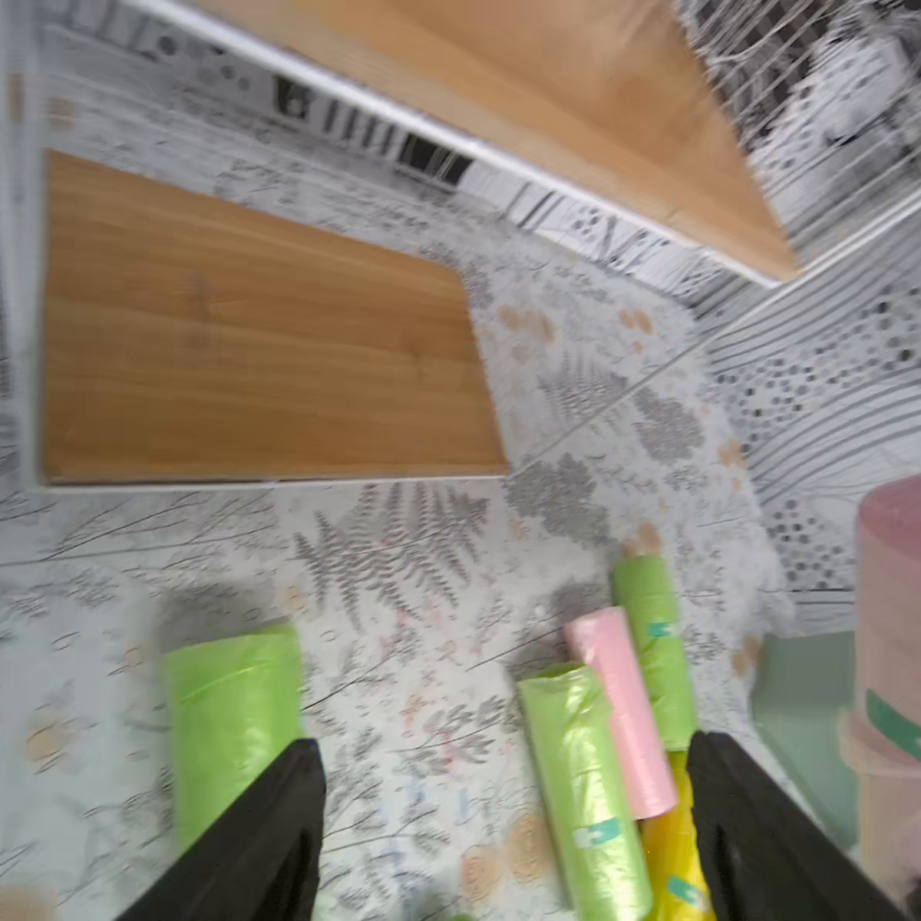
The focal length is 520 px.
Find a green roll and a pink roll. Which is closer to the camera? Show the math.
Green roll: at (566, 708), depth ≈ 34.0 cm
Pink roll: at (597, 635), depth ≈ 38.8 cm
Comparison: 34.0 < 38.8
Answer: green roll
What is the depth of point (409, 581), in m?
0.353
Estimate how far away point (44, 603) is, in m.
0.237
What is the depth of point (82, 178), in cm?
30.3
